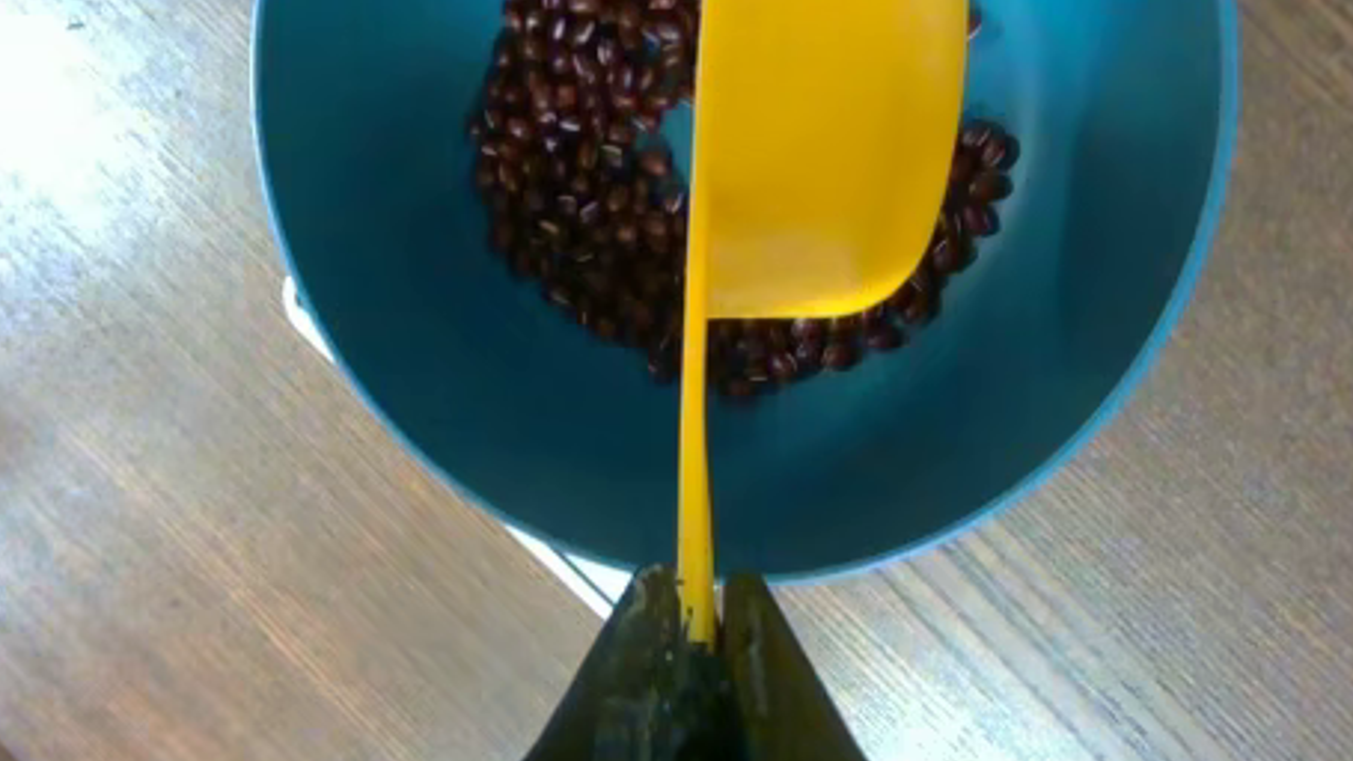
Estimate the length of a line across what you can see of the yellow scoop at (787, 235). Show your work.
Actual span ≈ 2.8 cm
Edges: (689, 227), (923, 247)
Span in the image = √((923 - 689)² + (247 - 227)²) = 235 px
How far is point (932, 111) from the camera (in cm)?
10.8
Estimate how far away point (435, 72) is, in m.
0.217
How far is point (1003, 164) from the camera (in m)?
0.209
